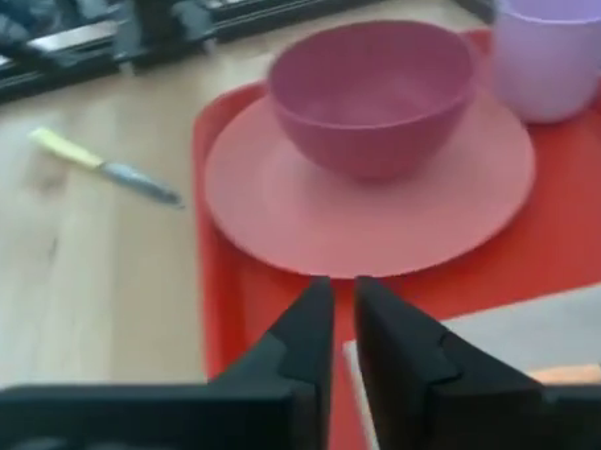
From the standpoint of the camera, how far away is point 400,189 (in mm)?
323

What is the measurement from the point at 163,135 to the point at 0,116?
9.04 inches

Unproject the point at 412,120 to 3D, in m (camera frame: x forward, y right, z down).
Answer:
(0.246, 0.065, -0.060)

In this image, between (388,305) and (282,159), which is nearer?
(388,305)

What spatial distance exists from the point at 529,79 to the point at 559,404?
34.5 centimetres

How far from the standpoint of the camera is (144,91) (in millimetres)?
499

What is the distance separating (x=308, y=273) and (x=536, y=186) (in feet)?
0.597

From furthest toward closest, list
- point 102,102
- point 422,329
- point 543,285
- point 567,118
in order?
point 102,102, point 567,118, point 543,285, point 422,329

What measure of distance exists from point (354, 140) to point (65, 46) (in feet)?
1.653

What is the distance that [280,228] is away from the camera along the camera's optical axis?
1.032 ft

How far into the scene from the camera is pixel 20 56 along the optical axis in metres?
0.506

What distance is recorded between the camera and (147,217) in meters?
0.355

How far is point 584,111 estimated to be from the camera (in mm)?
351

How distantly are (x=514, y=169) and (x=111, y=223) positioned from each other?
31.6 centimetres

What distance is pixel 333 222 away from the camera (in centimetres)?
31.5

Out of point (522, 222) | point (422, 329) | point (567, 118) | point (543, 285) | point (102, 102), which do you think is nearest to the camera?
point (422, 329)

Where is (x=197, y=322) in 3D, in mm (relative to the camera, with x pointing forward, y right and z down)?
(281, -67, 64)

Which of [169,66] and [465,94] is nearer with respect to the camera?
[465,94]

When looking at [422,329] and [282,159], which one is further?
[282,159]

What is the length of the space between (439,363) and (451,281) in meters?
0.220

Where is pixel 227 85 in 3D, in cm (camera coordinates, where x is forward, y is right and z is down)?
(48.0, -8.1, -15.6)

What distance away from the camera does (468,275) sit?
270 mm

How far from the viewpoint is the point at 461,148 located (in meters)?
0.336
